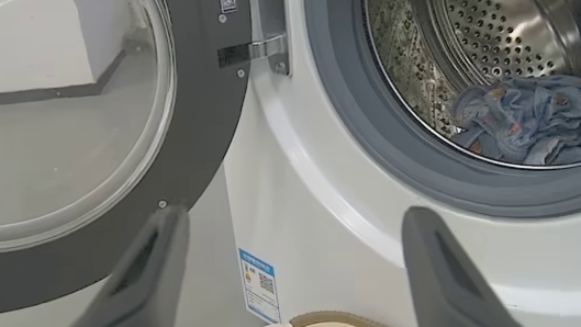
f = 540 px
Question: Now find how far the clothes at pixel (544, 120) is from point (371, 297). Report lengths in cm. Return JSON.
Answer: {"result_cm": 24.4}

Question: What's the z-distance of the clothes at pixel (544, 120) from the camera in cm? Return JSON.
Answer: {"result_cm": 52.3}

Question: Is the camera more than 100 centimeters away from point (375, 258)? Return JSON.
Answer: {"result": false}

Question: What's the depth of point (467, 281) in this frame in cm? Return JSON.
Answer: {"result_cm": 7.9}

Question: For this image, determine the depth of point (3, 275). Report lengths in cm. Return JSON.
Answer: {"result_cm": 44.7}

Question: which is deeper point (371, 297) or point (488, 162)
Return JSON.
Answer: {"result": "point (371, 297)"}

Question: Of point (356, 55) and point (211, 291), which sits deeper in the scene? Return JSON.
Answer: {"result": "point (211, 291)"}

